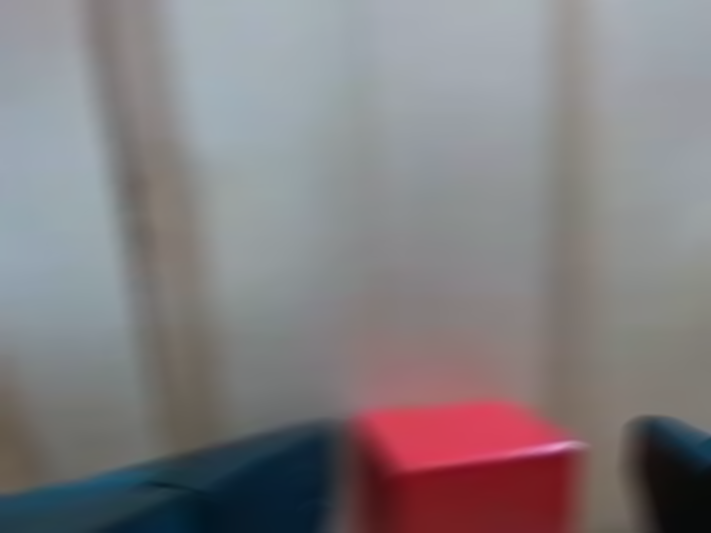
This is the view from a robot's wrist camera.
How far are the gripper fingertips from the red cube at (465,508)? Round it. 2 cm
